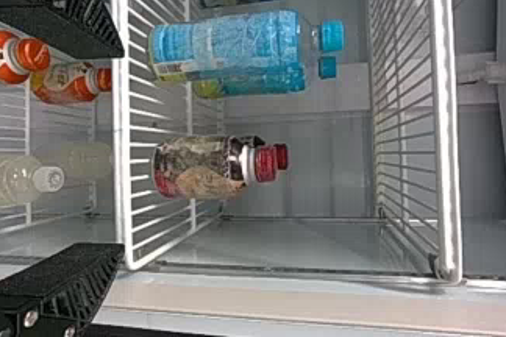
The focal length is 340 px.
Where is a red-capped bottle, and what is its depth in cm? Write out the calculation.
Location: (2, 56)
Edges: (3, 30), (7, 84)
Size in pixels = √((7 - 3)² + (84 - 30)²) = 54 px
Physical size ≈ 6.4 cm
Depth = focal length × physical size / size in pixels = 340 × 6.4 / 54 = 40.3 cm
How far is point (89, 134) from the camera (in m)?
0.697
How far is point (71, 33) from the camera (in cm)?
14.8
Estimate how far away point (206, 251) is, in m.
0.405
